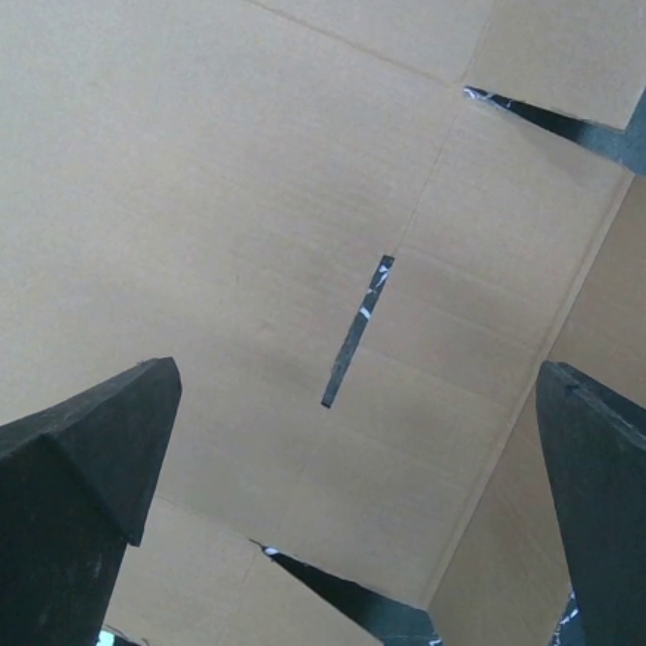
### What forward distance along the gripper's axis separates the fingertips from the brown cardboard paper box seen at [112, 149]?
103mm

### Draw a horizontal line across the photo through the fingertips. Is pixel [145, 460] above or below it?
Below

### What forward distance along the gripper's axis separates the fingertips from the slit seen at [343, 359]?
49mm

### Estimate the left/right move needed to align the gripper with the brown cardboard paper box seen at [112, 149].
Left 87mm

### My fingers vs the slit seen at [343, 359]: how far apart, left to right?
Left 6mm

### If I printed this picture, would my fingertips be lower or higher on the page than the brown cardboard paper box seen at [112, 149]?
Lower

